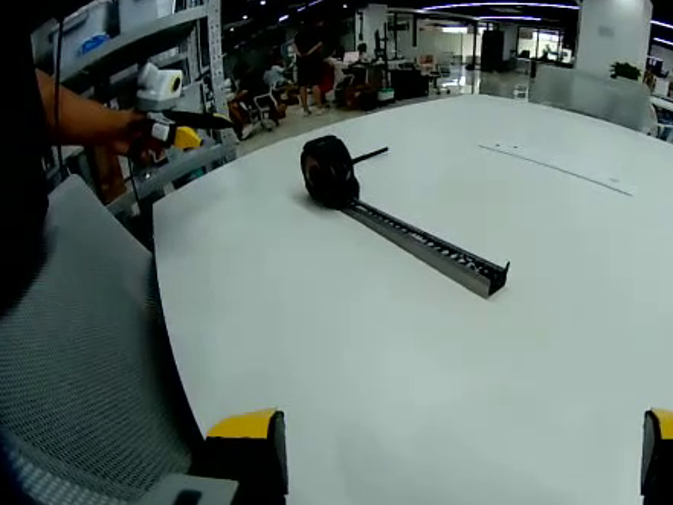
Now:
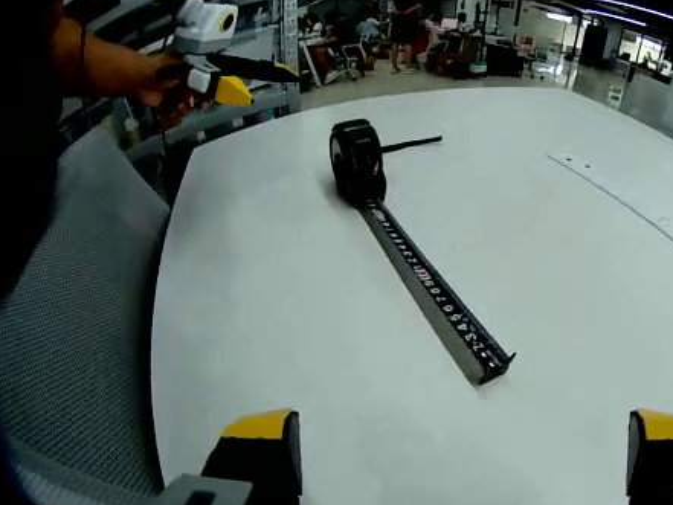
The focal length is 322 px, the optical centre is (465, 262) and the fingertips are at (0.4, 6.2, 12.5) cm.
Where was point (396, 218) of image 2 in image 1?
[378, 209]
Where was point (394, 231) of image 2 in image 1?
[378, 216]
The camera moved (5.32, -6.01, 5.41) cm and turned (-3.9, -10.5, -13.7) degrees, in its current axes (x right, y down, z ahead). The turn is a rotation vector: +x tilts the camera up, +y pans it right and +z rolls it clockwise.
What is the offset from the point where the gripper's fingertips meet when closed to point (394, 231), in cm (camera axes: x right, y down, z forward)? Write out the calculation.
Match in image 1: (378, 216)
Lens distortion: small
Corrected for the turn = (378, 216) rotated by (3.9, 10.5, 13.7) degrees = (453, 183)
Shift in x = 453 - 394 = 59 px
Pixels from centre = 453 - 465 = -12 px
Depth = (focal length · move right - pixels from centre · move ahead) / shift = (322 · 5.32 - (-12) · 5.41) / 59 = (1713.04 - (-64.92)) / 59 = 1777.96 / 59 = 30.1 cm
Right of the camera ≈ -6.8 cm
Down from the camera ≈ -3.0 cm
From the fingertips = (right, down, depth) - fingertips = (-6.8, -3.0, 30.1) - (0.4, 6.2, 12.5) = (-7.2, -9.2, 17.6) cm
Would closing now pinch that exact spot? no
